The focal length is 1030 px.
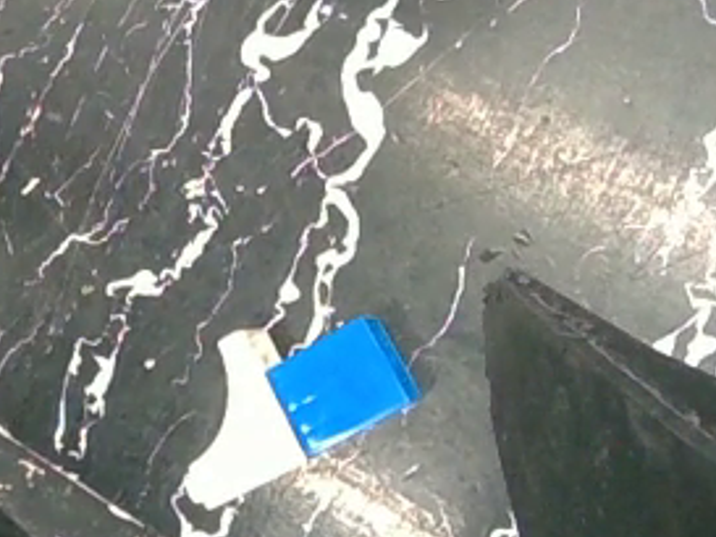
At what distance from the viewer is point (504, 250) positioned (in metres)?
0.367

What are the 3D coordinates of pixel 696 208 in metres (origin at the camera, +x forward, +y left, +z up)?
(0.358, -0.110, 0.021)

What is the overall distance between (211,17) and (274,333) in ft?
0.407

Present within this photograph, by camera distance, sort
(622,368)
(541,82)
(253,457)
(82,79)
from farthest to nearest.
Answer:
(82,79) > (541,82) > (253,457) > (622,368)

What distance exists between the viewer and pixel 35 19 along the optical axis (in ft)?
1.321

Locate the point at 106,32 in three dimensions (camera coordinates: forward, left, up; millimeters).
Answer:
(397, 101, 94)

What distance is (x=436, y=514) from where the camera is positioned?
1.205 feet

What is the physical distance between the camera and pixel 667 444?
9.4 centimetres

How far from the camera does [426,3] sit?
37.6 centimetres

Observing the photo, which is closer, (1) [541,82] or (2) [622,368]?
(2) [622,368]

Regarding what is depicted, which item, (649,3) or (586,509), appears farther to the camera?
(649,3)

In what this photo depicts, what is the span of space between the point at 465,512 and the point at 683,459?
0.282 meters

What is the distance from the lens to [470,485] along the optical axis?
0.366m

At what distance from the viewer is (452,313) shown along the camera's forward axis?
1.212 ft

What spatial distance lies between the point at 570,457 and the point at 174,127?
0.297 meters

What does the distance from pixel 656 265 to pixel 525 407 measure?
0.240 m

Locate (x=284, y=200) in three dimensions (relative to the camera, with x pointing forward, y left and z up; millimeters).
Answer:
(381, 28, 25)

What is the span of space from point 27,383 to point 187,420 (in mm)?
67

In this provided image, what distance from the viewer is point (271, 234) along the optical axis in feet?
1.252

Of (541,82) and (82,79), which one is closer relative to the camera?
(541,82)

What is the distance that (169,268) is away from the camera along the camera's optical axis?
38.8 centimetres

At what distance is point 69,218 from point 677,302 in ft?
0.730

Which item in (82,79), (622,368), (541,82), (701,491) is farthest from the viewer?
(82,79)
